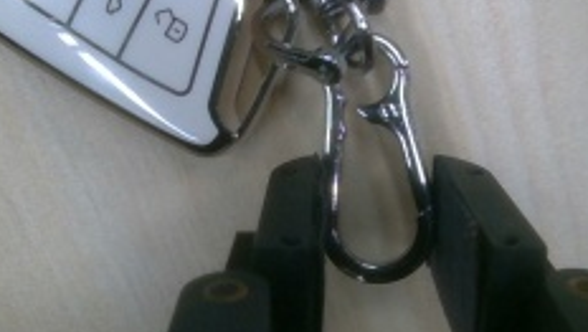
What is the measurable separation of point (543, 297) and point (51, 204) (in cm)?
10.0

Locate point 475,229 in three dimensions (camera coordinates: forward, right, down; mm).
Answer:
(74, 25, 9)

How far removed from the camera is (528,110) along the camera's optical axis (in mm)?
108

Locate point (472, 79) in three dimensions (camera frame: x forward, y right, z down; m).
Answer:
(0.108, 0.036, -0.017)

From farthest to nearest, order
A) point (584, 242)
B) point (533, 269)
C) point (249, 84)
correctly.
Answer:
point (584, 242) > point (249, 84) > point (533, 269)

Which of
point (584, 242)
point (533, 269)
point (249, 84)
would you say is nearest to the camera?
point (533, 269)

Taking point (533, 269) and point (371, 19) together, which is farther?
point (371, 19)

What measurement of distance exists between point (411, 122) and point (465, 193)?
0.019 metres

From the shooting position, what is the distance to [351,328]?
12.3 centimetres

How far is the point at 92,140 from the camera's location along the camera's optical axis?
4.64 inches

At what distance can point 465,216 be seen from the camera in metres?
0.077

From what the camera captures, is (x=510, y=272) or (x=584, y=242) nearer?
(x=510, y=272)

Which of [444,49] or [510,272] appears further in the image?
[444,49]

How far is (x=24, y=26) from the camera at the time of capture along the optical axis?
0.093m

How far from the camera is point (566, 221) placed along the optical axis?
0.369ft

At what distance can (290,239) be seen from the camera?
0.073 m

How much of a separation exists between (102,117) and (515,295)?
87 millimetres

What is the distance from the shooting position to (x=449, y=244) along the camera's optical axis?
83 mm

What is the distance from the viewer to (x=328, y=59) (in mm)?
87

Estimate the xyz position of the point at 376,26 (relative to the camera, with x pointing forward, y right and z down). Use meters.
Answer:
(0.098, 0.015, -0.025)

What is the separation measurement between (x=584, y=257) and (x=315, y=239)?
71 millimetres

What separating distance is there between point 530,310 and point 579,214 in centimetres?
5.1
